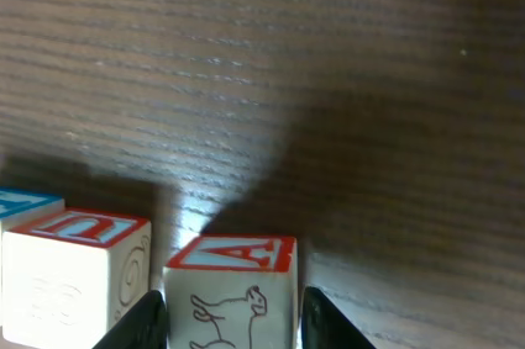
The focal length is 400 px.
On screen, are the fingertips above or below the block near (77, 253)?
Below.
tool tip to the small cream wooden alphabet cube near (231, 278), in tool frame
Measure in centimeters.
Right: 0.1 cm; up: 1.6 cm; back: 0.3 cm.
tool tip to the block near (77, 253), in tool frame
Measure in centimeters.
Left: 3.7 cm; up: 1.3 cm; forward: 1.0 cm.
